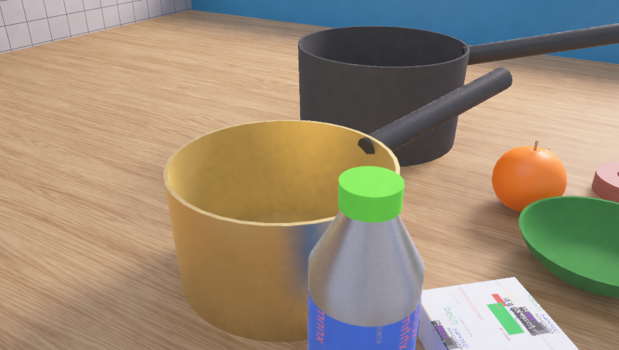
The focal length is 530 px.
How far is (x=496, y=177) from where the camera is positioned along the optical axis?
498 mm

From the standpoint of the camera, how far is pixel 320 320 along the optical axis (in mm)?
258

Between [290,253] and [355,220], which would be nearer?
[355,220]

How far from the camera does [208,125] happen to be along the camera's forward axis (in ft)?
2.292

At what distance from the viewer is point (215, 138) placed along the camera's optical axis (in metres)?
0.440

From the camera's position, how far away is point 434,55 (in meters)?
0.688

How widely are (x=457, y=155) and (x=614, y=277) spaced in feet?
0.786

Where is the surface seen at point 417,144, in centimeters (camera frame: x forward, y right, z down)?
(58.4, 11.9, -3.4)

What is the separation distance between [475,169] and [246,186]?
0.267 meters

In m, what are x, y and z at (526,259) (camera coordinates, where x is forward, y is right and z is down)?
(0.441, 0.181, 0.070)

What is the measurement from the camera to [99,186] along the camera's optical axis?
1.805 feet

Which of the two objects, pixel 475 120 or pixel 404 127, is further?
pixel 475 120

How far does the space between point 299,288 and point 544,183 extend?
261mm

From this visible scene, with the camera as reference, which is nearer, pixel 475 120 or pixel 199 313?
pixel 199 313

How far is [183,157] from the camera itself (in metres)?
0.410

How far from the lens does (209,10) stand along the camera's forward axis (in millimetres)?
1403

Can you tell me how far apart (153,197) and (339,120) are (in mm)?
213
